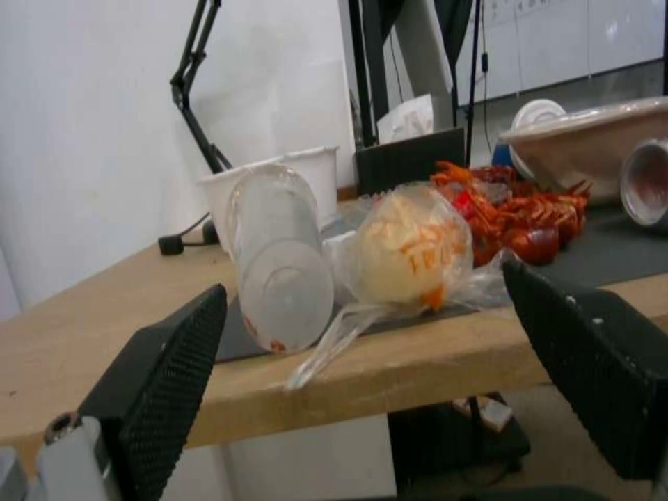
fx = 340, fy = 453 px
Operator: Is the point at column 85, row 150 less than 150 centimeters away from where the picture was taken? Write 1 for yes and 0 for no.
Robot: 1
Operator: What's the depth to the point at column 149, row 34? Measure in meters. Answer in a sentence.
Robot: Seen from the camera, the point at column 149, row 34 lies at a depth of 0.759 meters.
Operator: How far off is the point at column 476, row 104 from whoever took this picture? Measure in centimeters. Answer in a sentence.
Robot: The estimated depth of the point at column 476, row 104 from the camera is 271.9 centimeters.
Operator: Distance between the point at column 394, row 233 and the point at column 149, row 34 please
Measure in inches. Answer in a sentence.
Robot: The estimated distance from the point at column 149, row 34 to the point at column 394, row 233 is 31.8 inches.
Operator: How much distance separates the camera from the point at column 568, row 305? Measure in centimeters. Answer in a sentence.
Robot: Seen from the camera, the point at column 568, row 305 lies at a depth of 8.6 centimeters.
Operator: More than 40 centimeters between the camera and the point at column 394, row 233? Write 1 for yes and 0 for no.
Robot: 0
